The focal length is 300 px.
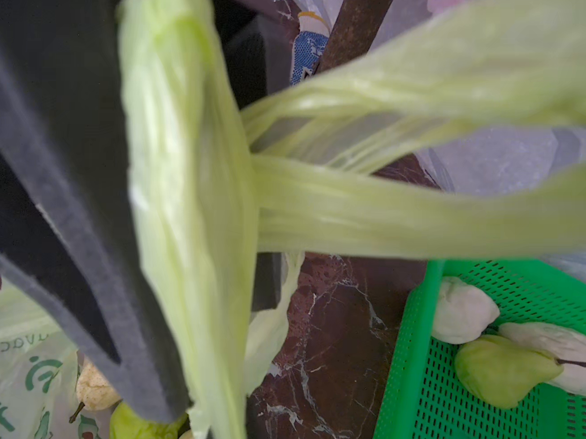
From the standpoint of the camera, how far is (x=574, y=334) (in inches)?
15.86

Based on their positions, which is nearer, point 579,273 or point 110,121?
point 110,121

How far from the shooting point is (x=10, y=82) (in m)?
0.034

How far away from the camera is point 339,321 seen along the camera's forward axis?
0.398 meters

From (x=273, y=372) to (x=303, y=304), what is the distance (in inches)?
3.47

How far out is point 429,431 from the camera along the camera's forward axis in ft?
1.213

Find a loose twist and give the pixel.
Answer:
[255,152]

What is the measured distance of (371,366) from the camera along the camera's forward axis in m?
0.387

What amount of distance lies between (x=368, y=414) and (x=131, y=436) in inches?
10.37

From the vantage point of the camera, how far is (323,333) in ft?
1.262

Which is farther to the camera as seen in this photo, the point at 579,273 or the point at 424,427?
the point at 579,273

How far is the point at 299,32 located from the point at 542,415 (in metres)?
0.650

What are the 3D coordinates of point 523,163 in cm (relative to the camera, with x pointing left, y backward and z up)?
(-29.5, -47.6, 6.7)

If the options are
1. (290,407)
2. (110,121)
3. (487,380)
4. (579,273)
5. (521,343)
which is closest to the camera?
(110,121)

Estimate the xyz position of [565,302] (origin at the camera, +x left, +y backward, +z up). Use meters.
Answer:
(-0.296, -0.403, -0.089)

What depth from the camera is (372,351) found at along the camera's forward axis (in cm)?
39.5

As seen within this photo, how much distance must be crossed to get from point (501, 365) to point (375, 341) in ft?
0.404

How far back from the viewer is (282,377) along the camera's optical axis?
1.140 feet
